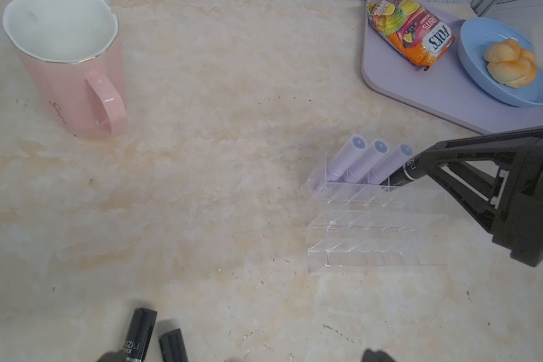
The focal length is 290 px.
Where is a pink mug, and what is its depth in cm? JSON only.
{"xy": [60, 23], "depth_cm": 24.0}
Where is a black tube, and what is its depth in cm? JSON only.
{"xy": [144, 318], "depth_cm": 24.3}
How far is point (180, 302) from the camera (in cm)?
26.8
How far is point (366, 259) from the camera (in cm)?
32.8
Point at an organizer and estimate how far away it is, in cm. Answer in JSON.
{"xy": [365, 241], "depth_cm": 33.6}
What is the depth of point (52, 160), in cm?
29.1
